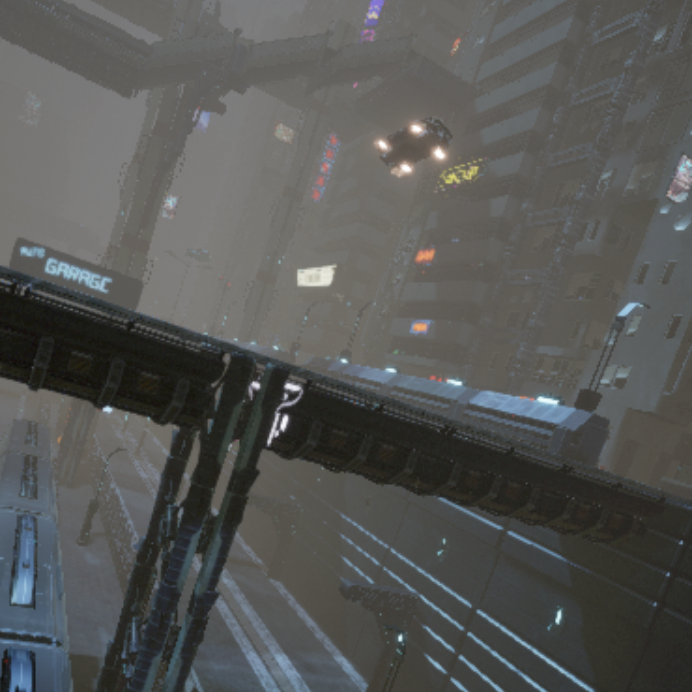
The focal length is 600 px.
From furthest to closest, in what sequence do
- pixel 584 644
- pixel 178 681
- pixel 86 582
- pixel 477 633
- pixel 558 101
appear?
pixel 558 101 > pixel 86 582 > pixel 477 633 > pixel 584 644 > pixel 178 681

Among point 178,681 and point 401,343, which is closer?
point 178,681

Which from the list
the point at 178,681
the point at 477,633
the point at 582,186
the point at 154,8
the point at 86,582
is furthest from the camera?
the point at 154,8

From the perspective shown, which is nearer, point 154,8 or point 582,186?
point 582,186

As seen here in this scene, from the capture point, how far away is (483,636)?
21.5m

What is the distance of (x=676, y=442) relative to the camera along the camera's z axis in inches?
1482

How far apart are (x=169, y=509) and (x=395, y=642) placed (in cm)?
1520

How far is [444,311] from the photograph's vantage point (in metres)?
47.9

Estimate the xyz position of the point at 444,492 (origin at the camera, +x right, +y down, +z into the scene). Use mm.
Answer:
(2404, 3800, 15365)

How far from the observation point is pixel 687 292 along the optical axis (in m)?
35.4

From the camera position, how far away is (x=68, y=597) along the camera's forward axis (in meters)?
22.9

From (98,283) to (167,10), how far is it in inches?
1460

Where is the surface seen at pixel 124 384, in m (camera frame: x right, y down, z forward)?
(-4.33, 0.75, 11.13)

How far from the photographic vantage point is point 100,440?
192 ft

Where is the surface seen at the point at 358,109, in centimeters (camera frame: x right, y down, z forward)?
(45, -2197, 6272)

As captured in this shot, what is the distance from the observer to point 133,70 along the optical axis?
43.6 m

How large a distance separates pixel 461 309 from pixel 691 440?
17459 mm

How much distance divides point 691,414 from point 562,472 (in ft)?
70.8

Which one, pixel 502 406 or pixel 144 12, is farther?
pixel 144 12

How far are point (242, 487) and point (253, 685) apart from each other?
44.3ft

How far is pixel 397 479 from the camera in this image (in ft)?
47.6

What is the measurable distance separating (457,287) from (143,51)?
89.9 ft

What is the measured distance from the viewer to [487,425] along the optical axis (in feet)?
85.2
